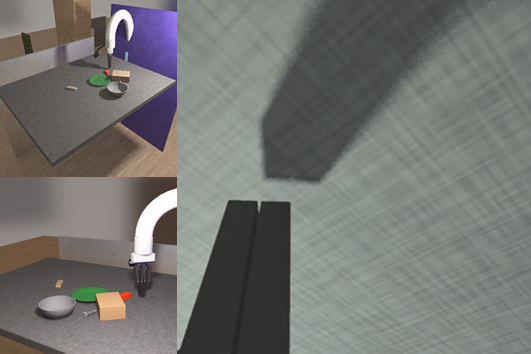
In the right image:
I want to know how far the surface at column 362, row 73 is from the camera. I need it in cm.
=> 10.9
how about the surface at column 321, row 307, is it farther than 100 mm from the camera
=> yep
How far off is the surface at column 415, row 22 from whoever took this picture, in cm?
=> 10.1
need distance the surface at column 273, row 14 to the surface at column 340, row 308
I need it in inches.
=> 4.9
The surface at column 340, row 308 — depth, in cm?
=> 17.7
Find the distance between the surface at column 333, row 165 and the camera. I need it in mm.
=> 128
